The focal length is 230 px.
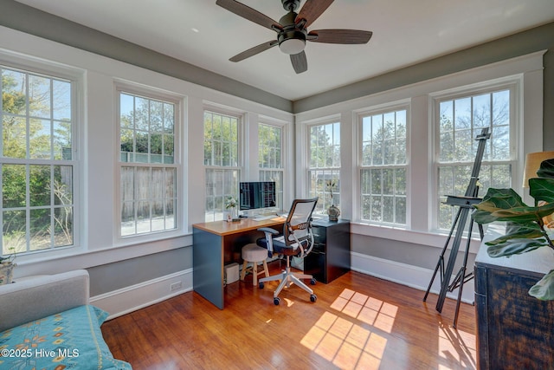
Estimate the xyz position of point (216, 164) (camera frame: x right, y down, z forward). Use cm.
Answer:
(-82, -28, 318)

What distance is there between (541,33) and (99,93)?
4102 mm

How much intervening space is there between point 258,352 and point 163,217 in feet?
5.74

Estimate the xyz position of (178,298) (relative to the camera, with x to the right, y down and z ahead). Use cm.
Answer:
(-110, 127, 261)

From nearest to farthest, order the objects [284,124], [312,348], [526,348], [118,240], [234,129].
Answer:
[526,348] → [312,348] → [118,240] → [234,129] → [284,124]

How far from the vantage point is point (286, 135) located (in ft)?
13.5

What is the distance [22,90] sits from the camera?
192cm

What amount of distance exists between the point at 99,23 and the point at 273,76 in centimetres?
189

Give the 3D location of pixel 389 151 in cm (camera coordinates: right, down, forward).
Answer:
(151, -46, 314)

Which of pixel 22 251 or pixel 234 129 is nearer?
pixel 22 251

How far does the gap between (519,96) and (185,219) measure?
372 centimetres

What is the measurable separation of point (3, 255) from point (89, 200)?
67 centimetres

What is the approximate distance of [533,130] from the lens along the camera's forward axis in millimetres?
2133

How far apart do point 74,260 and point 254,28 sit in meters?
2.62

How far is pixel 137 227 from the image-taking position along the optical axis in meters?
2.53

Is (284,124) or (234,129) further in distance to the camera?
(284,124)

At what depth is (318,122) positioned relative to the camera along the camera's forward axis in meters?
3.94

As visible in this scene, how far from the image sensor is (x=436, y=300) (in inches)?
99.7

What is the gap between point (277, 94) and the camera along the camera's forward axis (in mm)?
3885

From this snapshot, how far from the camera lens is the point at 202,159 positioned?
2.90 m

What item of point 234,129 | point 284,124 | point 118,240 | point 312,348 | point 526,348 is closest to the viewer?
point 526,348

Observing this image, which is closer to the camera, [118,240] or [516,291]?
[516,291]

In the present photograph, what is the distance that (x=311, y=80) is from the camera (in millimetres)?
3293
